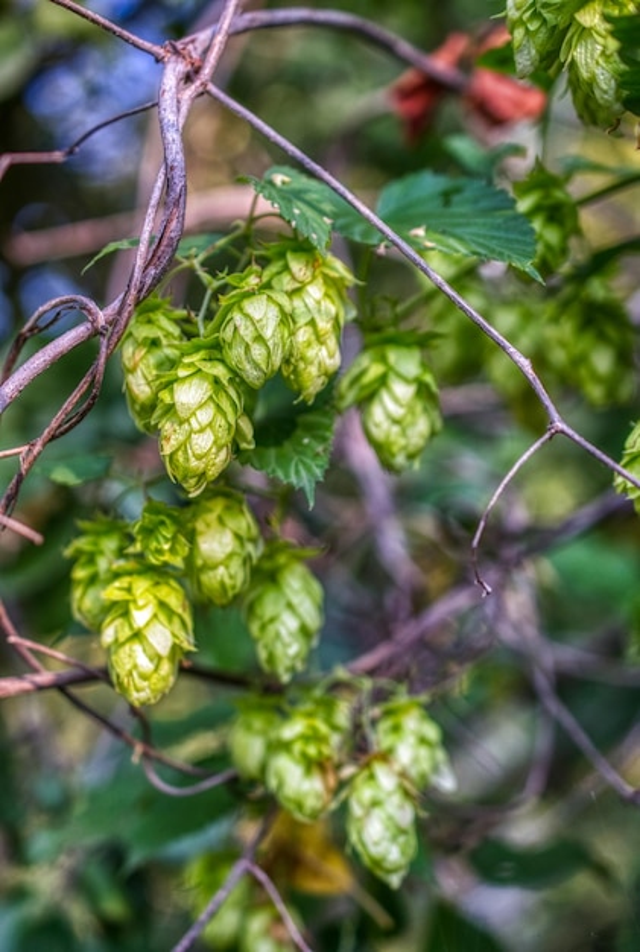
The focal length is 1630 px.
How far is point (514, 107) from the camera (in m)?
0.694
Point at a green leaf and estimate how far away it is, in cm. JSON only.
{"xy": [458, 218], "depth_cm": 44.6}
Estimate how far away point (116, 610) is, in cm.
40.9
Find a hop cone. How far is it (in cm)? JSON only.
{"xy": [310, 314], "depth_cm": 39.3}
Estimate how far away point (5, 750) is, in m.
0.709
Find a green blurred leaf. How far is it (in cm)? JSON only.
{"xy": [535, 863], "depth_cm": 58.8}
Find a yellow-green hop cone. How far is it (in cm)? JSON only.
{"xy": [201, 418], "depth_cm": 37.5}
